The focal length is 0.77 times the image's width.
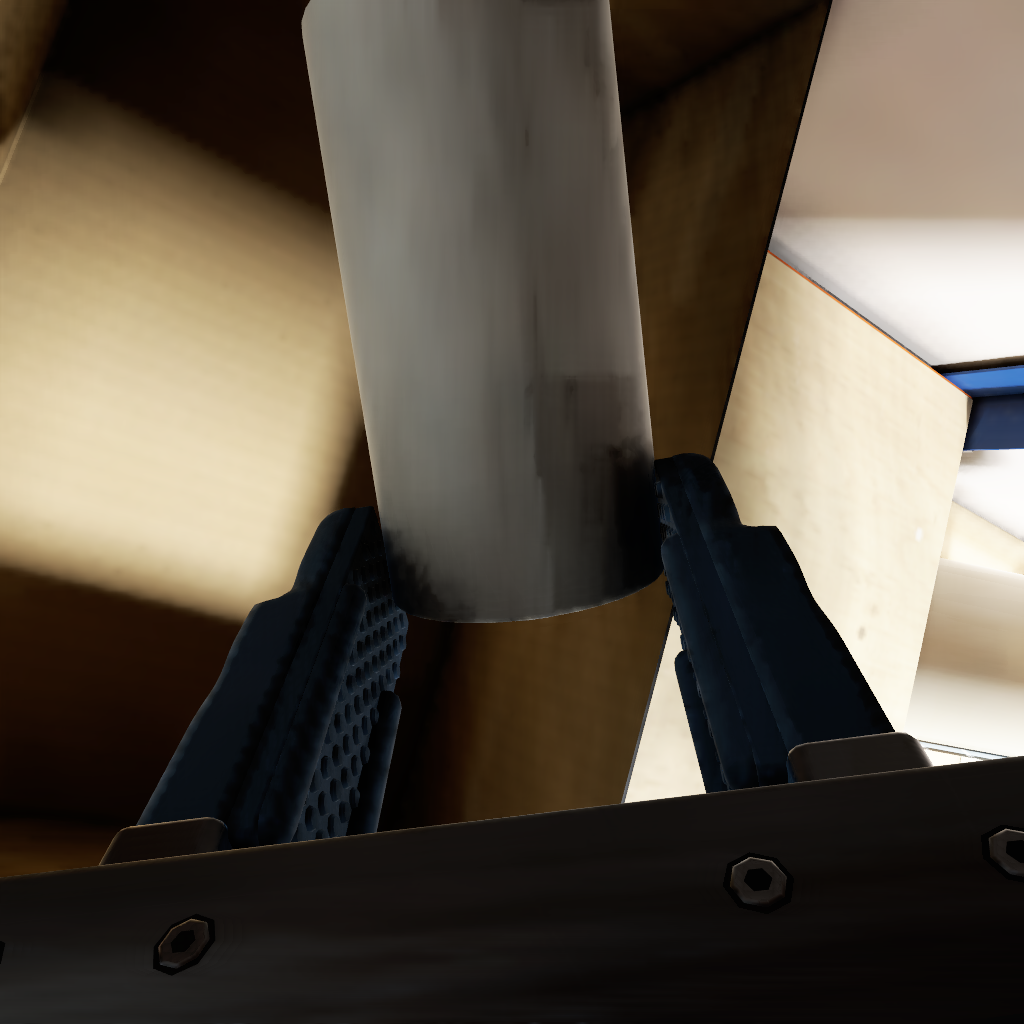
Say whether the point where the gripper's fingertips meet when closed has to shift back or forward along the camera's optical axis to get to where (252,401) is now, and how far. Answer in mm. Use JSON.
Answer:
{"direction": "forward", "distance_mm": 114}

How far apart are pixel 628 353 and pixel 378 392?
42mm

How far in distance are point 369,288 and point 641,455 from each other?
52 mm

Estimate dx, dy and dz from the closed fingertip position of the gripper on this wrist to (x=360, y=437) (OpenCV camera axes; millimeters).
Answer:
(-57, -33, 135)

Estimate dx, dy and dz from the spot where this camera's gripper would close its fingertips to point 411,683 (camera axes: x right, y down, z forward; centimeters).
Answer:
(-4.0, 5.9, 15.0)

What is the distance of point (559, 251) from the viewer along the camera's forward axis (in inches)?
4.76

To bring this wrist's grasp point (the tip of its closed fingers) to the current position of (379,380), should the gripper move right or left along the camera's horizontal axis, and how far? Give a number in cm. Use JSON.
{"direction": "left", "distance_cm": 2.4}

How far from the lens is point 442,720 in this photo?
11.73 inches

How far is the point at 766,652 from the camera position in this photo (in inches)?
3.60

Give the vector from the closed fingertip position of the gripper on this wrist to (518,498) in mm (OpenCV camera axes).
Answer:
(-1, -9, -29)

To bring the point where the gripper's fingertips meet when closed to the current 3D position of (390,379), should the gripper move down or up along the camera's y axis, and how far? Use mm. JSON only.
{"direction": "up", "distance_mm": 28}

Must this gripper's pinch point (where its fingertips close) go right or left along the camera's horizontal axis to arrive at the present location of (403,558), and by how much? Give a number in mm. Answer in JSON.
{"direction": "left", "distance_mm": 21}

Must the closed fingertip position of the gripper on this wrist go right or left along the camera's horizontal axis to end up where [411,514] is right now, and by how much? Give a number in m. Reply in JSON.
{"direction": "left", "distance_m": 0.019}

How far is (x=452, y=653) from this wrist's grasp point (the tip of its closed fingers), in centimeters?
16.3

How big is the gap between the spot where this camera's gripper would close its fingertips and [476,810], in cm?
14.4

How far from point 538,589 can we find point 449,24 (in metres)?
0.084

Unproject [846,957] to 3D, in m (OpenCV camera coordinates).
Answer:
(0.021, 0.028, 0.051)

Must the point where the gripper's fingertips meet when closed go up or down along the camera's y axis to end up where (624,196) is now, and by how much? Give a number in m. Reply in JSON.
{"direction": "up", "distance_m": 0.059}

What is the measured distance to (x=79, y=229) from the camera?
239 mm

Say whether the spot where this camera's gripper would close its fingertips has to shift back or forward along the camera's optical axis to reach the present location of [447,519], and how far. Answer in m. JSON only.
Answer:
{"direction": "back", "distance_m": 0.025}
